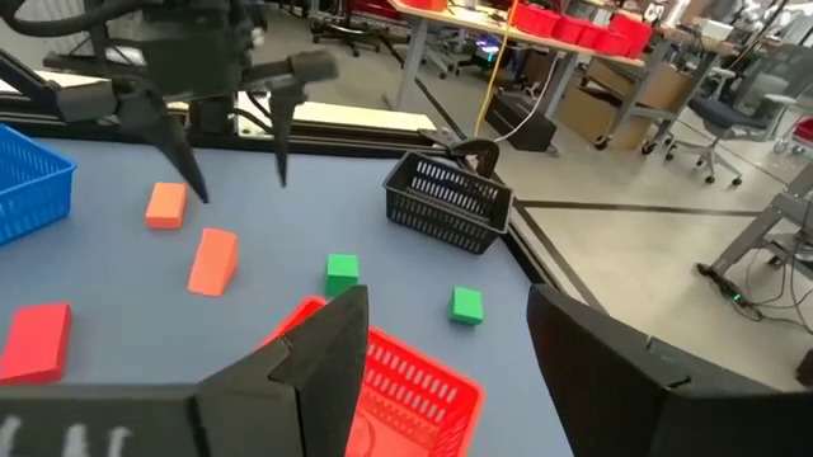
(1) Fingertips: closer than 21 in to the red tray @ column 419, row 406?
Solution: Yes
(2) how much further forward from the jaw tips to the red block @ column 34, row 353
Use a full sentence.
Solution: Depth-wise, along the approach, the red block @ column 34, row 353 lies in front of the fingers by 5.2 in.
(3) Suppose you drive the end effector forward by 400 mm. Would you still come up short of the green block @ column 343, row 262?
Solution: No
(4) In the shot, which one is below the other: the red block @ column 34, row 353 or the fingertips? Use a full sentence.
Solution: In the shot, the red block @ column 34, row 353 is below the fingertips.
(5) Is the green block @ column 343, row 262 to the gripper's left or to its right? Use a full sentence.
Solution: Compared with the jaws, the green block @ column 343, row 262 is off to the left.
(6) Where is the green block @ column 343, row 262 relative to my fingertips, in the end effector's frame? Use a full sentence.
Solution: The hand-frame displacement from the fingertips to the green block @ column 343, row 262 is 2.9 in to the left, 4.4 in down and 10.5 in forward.
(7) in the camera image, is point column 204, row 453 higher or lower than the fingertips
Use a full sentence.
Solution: In the camera image, point column 204, row 453 appears lower than the fingertips.
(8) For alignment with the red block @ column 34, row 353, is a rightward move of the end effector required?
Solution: No
